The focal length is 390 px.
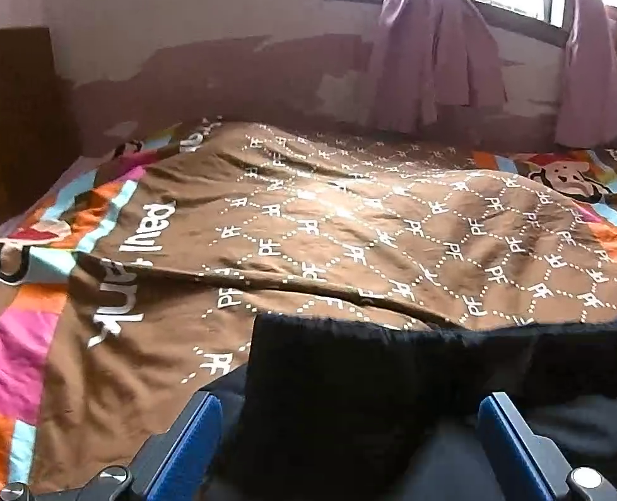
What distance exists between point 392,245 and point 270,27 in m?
0.894

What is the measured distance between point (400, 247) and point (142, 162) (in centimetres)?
61.9

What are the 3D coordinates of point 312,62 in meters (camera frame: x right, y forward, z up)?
(0.001, 1.101, 0.584)

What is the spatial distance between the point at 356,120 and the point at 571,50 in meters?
0.867

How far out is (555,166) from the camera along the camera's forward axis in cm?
106.0

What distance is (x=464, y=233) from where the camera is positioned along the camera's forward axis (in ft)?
1.815

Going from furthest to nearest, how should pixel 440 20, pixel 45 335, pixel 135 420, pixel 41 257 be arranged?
pixel 440 20, pixel 41 257, pixel 45 335, pixel 135 420

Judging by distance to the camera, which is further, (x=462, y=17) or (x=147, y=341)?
(x=462, y=17)

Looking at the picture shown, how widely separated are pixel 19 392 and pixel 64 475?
118mm

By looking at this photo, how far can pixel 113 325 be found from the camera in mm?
403

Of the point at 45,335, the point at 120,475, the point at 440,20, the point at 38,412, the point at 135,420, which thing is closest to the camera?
the point at 120,475

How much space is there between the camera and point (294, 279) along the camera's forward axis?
16.25 inches

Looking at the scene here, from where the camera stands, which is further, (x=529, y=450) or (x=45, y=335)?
(x=45, y=335)

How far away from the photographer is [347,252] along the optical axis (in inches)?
18.78

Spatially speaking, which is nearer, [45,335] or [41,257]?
[45,335]

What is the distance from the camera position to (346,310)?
38.0 cm

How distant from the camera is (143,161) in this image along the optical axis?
817 mm

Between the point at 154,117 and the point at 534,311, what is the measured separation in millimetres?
1174

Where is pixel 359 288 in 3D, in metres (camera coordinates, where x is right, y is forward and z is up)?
(0.054, 0.403, -0.040)

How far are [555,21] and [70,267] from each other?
5.342ft

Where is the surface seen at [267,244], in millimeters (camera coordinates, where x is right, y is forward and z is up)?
(-51, 483, 8)

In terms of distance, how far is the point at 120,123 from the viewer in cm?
112.6

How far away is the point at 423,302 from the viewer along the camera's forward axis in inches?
16.95
